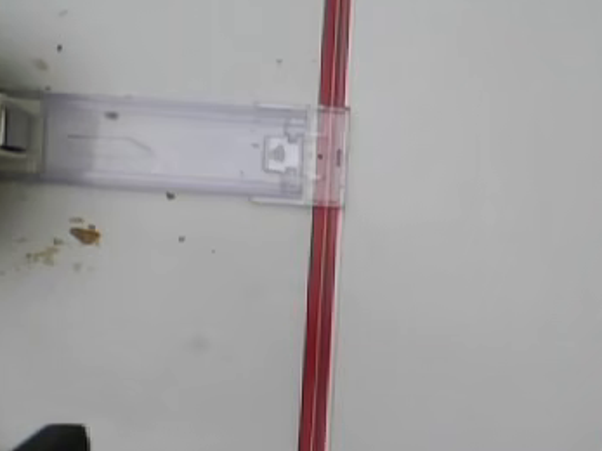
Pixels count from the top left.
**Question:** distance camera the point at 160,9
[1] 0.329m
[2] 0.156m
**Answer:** [1]

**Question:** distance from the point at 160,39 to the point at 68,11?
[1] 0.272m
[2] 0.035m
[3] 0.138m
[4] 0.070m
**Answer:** [2]

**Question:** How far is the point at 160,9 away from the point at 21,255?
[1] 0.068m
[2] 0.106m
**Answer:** [2]

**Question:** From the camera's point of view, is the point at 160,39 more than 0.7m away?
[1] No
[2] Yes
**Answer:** [1]

